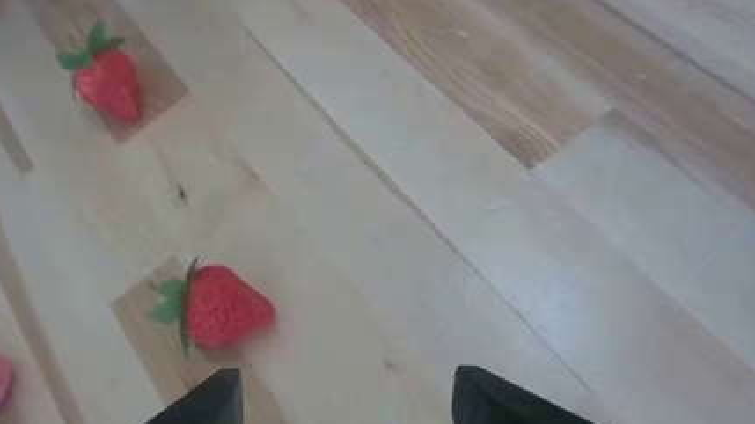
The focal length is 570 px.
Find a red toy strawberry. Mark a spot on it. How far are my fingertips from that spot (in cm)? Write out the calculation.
Where the fingertips would meet: at (354, 388), depth ≈ 10.9 cm
Red toy strawberry: at (104, 67), depth ≈ 28.0 cm
Forward = object depth - fingertip depth = 28.0 - 10.9 = 17.1 cm
Right of the fingertips ≈ -10.6 cm
Down from the fingertips ≈ -12.8 cm
Distance = √(forward² + right² + down²) = √(17.1² + (-10.6)² + (-12.8)²) = 23.8 cm
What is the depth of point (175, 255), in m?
0.262
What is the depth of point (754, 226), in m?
0.202
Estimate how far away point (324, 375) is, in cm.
22.5
